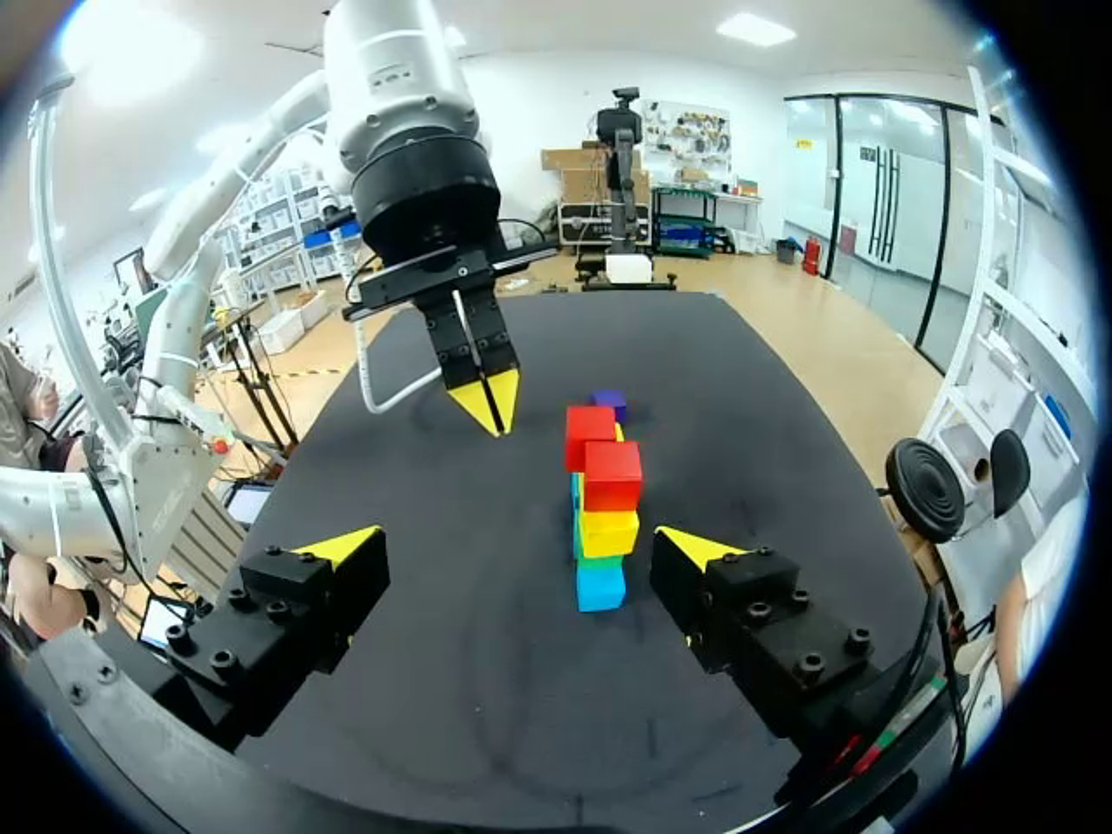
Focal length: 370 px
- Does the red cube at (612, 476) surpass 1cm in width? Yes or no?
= yes
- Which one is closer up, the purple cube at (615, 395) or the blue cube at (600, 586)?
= blue cube
